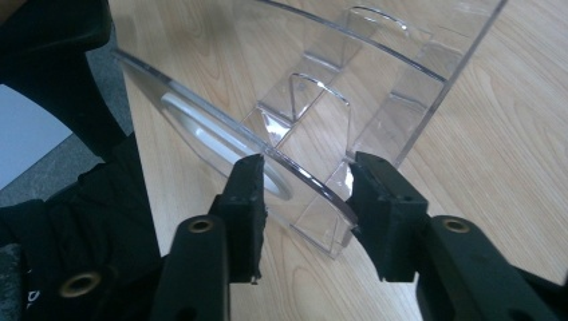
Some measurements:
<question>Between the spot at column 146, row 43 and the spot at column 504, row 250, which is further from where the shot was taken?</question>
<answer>That would be the spot at column 146, row 43.</answer>
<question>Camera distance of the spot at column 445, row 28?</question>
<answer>The camera is 30.2 cm from the spot at column 445, row 28.</answer>
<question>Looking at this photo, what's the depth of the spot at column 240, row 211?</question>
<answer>About 7.4 cm from the camera.</answer>
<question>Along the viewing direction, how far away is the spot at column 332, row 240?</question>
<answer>Roughly 22.5 cm from the viewpoint.</answer>
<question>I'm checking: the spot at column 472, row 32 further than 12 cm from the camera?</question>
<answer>Yes.</answer>
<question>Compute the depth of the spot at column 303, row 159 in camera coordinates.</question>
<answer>Looks like 25.8 cm.</answer>
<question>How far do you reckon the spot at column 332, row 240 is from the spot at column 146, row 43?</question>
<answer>The distance is about 31.8 cm.</answer>
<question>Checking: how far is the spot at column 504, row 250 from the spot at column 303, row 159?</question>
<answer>Estimated: 16.3 cm.</answer>
